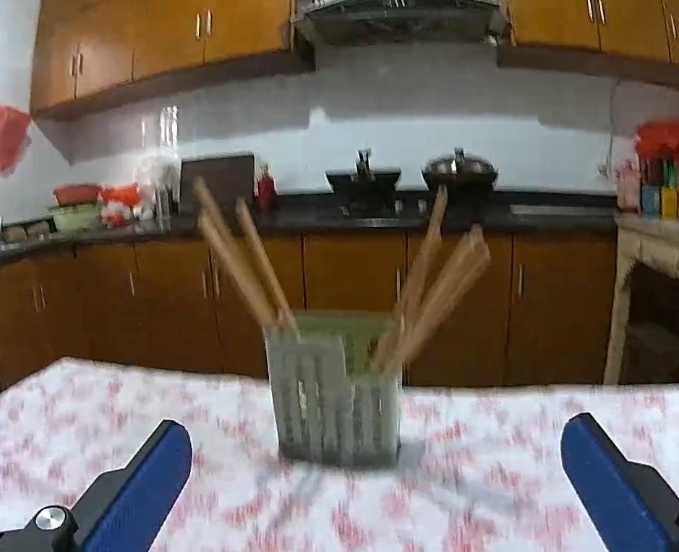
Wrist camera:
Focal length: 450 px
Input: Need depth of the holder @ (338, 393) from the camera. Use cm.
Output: Close to 40.9 cm.
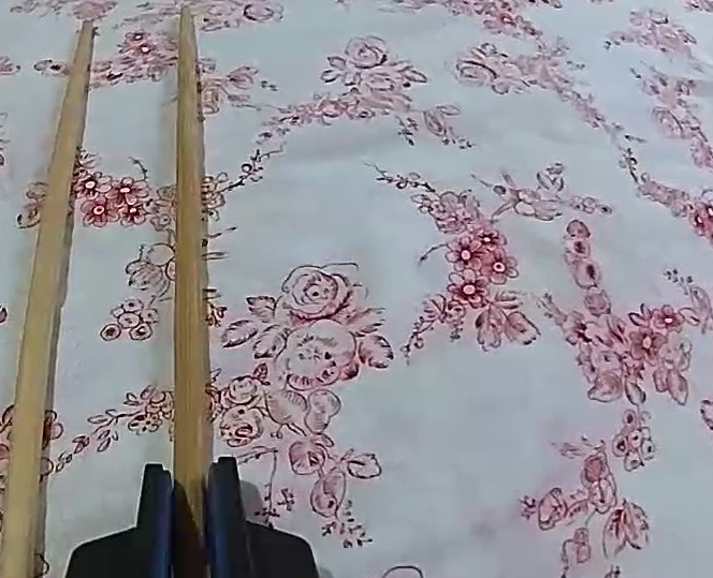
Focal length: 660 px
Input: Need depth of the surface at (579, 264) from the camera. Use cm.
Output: Close to 17.9 cm.
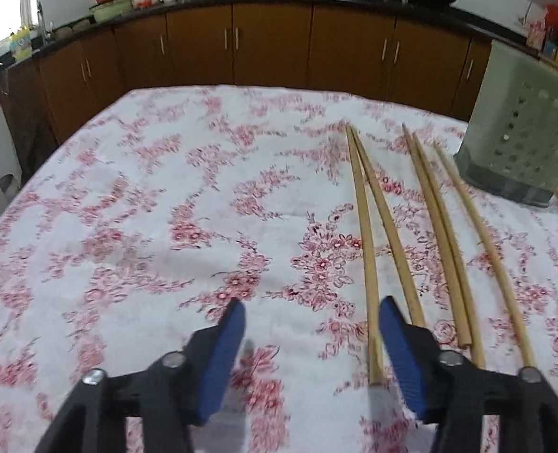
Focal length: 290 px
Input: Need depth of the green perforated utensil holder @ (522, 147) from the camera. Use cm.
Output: Close to 19.3 cm.
